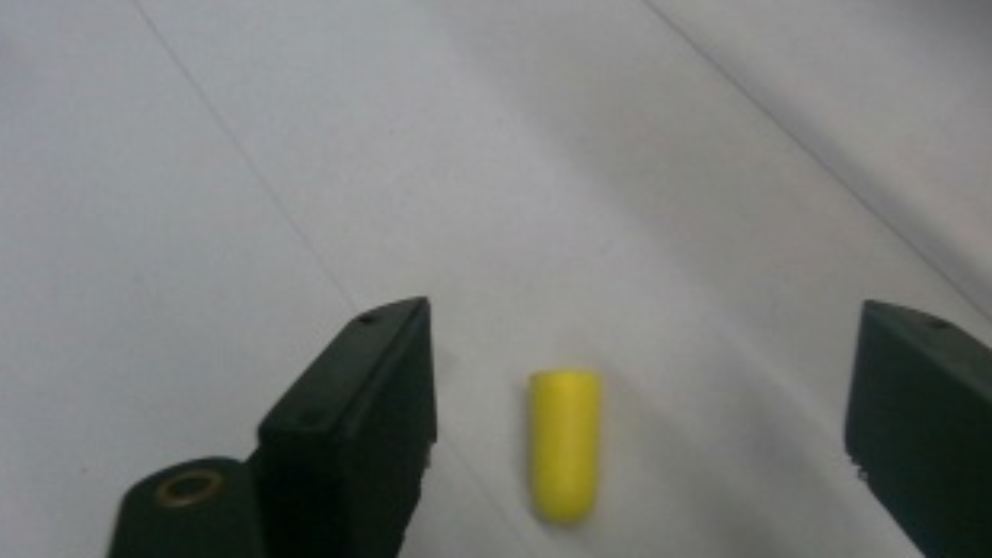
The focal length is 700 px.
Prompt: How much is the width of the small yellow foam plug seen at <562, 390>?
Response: approximately 11 millimetres

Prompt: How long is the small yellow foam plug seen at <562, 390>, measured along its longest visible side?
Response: approximately 25 millimetres

